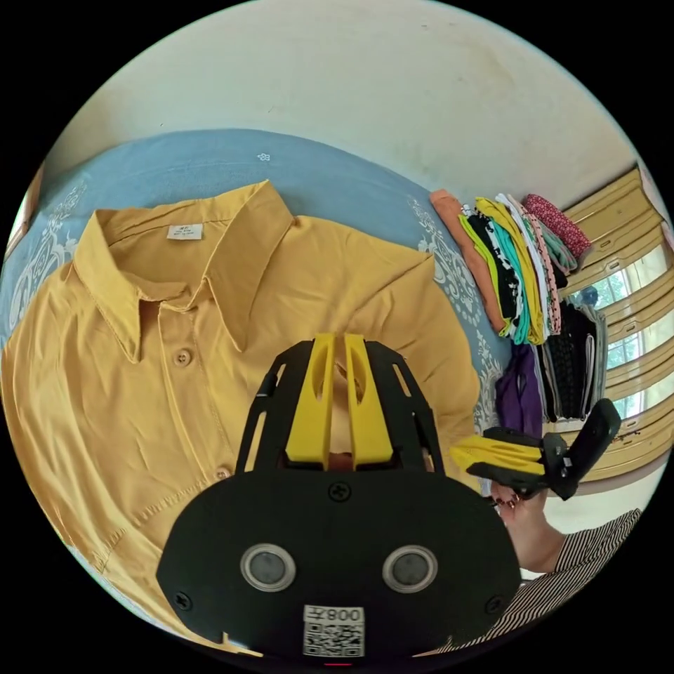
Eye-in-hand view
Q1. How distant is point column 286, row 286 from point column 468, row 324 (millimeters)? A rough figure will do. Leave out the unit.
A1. 322

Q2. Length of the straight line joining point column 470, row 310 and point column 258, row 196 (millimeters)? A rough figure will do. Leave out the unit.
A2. 394

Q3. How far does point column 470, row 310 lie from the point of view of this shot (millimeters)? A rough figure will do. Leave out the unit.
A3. 338

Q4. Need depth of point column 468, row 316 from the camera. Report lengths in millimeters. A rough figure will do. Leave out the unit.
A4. 326

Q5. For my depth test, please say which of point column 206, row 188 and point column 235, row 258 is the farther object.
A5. point column 206, row 188

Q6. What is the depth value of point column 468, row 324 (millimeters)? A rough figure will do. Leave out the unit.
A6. 317

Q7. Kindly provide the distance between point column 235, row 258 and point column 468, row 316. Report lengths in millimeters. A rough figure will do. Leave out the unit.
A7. 380

